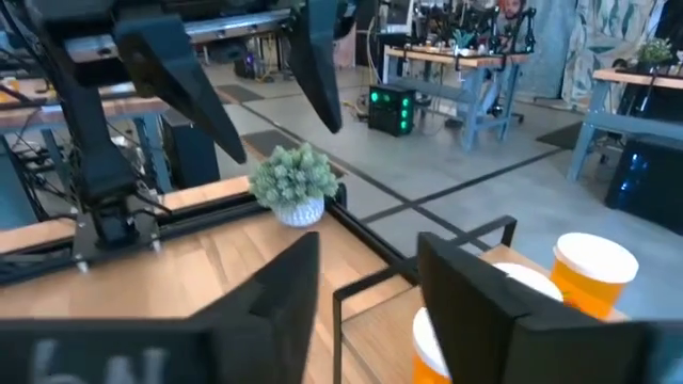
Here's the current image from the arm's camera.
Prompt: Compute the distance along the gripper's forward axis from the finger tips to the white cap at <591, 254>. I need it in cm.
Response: ~10.7 cm.

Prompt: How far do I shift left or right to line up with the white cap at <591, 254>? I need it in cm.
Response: Right by 16.1 cm.

